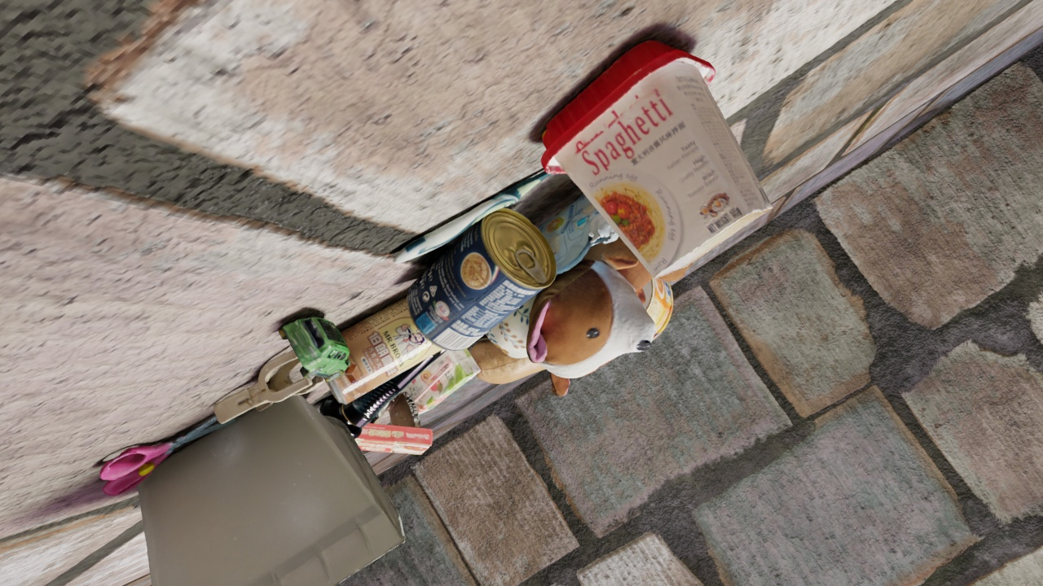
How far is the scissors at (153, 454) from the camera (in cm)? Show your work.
Edge pixels: (102, 489), (217, 419)
True span across the line of sight ≈ 11.6 cm
Span in the image = √((217 - 102)² + (489 - 419)²) = 135 px
Focal length ≈ 750 px
Depth = focal length · true span / span in the image = 750 · 11.6 / 135 = 64.4 cm
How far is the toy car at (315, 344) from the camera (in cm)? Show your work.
Edge pixels: (302, 318), (335, 377)
True span across the line of sight ≈ 5.2 cm
Span in the image = √((335 - 302)² + (377 - 318)²) = 68 px
Depth = focal length · true span / span in the image = 750 · 5.2 / 68 = 57.4 cm
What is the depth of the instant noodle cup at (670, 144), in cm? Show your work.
Edge pixels: (595, 80), (732, 236)
True span across the line of sight ≈ 13.9 cm
Span in the image = √((732 - 595)² + (236 - 80)²) = 208 px
Depth = focal length · true span / span in the image = 750 · 13.9 / 208 = 50.1 cm
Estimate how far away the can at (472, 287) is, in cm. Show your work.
Edge pixels: (417, 327), (541, 232)
True span across the line of sight ≈ 12.9 cm
Span in the image = √((541 - 417)² + (327 - 232)²) = 156 px
Depth = focal length · true span / span in the image = 750 · 12.9 / 156 = 62.0 cm
